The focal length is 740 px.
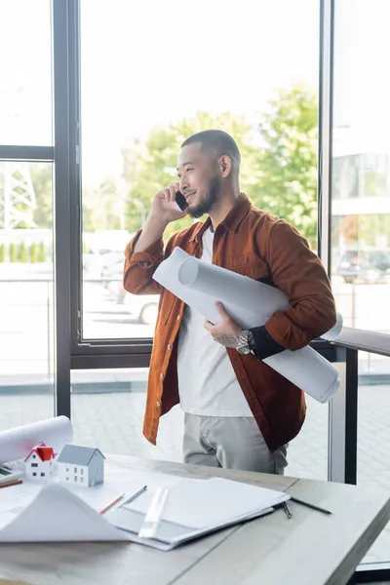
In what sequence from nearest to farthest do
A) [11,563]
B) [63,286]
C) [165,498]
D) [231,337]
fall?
[11,563] < [165,498] < [231,337] < [63,286]

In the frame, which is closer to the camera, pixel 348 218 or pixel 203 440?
pixel 203 440

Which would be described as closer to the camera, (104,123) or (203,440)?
(203,440)

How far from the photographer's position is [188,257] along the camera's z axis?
1731 millimetres

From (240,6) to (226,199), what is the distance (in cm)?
109

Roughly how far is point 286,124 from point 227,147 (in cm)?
86

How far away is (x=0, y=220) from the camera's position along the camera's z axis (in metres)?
2.71

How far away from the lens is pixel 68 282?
2717 millimetres

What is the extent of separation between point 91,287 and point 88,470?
4.47ft

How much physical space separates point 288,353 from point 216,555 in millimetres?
859

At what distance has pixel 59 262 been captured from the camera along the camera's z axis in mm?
2699

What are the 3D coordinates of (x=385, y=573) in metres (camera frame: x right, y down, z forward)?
(0.72, 1.06, 2.80)

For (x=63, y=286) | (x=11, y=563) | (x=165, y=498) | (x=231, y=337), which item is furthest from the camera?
(x=63, y=286)

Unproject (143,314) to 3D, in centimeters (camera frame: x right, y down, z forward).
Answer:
(-20, 9, 290)

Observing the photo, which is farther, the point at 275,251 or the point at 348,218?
the point at 348,218

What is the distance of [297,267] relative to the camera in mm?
1999

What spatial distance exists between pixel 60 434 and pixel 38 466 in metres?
0.17

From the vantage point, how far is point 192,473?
5.40 feet

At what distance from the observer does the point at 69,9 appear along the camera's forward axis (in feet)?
8.77

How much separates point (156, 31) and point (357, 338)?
138cm

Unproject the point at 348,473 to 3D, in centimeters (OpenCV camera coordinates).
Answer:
(60, 71, 292)

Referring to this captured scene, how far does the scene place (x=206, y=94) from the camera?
2871 millimetres

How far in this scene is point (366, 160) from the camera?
289 cm
